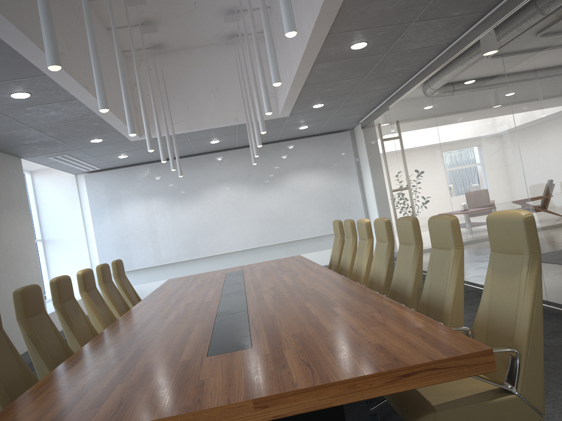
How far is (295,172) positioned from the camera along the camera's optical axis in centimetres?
1216

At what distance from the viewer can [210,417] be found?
1966mm

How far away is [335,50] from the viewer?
19.6ft

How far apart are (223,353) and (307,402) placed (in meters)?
0.89

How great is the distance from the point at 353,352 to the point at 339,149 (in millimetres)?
10221

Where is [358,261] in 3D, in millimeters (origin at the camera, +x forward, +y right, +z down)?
(6236, 995, 650)

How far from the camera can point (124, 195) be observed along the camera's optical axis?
1178 cm

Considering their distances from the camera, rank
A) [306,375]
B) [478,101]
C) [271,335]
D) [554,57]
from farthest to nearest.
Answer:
[478,101] > [554,57] > [271,335] > [306,375]

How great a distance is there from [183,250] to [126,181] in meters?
2.17

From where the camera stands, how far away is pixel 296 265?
6.95 meters

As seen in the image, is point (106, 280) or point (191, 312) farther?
point (106, 280)

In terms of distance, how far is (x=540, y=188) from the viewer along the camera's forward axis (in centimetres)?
529

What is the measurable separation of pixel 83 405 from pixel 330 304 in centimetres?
189

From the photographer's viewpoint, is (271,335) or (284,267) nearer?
(271,335)

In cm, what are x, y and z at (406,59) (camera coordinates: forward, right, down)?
(692, 179, -215)

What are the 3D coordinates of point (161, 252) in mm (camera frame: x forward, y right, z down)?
(11815, -2911, 1019)

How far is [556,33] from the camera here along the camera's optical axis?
4.63 metres

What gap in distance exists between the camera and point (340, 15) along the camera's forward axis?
4903 millimetres

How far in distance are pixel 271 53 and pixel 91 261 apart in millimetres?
9598

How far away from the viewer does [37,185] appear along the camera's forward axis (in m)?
11.8

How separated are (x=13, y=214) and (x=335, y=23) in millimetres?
6292

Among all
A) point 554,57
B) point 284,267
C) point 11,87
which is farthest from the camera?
point 284,267
